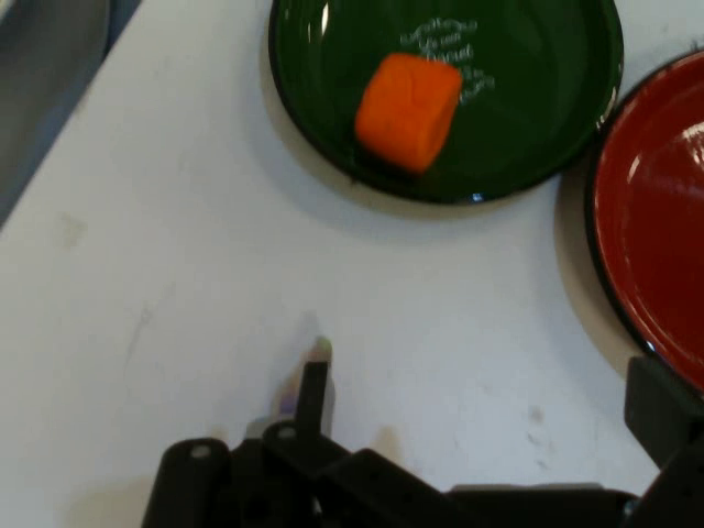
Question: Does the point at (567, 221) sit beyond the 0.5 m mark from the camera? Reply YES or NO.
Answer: NO

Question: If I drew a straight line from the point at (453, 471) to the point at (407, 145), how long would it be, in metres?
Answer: approx. 0.187 m

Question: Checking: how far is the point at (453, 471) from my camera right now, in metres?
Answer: approx. 0.376 m

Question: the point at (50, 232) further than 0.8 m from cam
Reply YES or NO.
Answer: NO

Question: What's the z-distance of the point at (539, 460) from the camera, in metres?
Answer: approx. 0.378 m

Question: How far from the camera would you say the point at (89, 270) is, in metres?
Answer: approx. 0.408 m

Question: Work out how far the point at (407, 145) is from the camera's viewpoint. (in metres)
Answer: approx. 0.385 m

